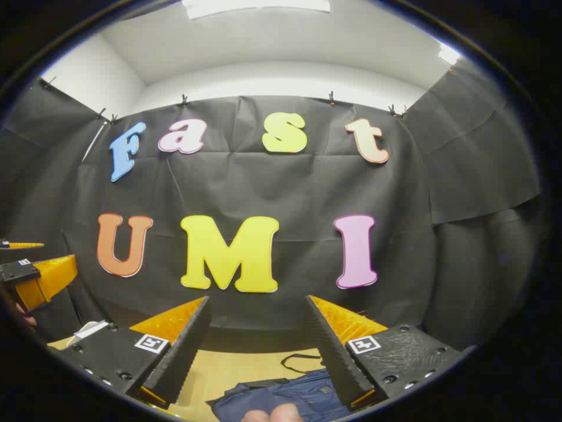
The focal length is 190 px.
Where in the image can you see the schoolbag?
(288,395)

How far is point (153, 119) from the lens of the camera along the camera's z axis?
2.454 ft

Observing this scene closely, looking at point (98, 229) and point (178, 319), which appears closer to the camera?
point (178, 319)

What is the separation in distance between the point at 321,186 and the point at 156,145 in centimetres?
77.0

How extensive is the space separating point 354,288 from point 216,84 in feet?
5.46

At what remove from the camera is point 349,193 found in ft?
2.41

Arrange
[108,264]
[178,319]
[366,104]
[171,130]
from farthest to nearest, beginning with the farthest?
[366,104], [171,130], [108,264], [178,319]

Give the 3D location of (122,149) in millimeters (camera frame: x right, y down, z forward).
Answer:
(-793, -373, 659)

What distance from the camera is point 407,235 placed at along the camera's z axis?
2.275 ft

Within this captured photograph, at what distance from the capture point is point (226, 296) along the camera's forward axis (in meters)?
0.57

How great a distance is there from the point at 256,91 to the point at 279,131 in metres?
0.57

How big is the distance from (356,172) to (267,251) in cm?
51.9

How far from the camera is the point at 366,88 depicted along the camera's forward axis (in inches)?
44.09

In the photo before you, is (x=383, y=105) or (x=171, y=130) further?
(x=383, y=105)

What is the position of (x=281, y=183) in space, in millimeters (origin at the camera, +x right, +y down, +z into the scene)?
(5, -120, 719)

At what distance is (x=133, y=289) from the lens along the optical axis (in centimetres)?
48.7

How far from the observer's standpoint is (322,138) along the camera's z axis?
2.722 feet

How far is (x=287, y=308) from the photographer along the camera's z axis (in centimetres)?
57.8
